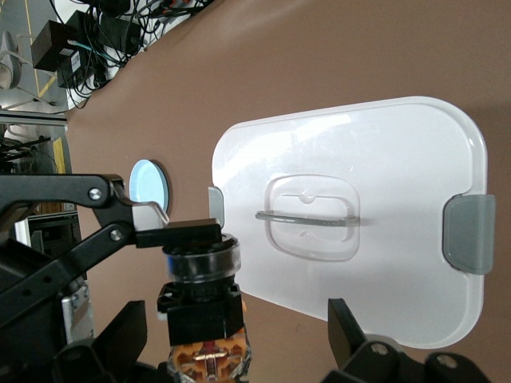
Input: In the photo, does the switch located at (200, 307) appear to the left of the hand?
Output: yes
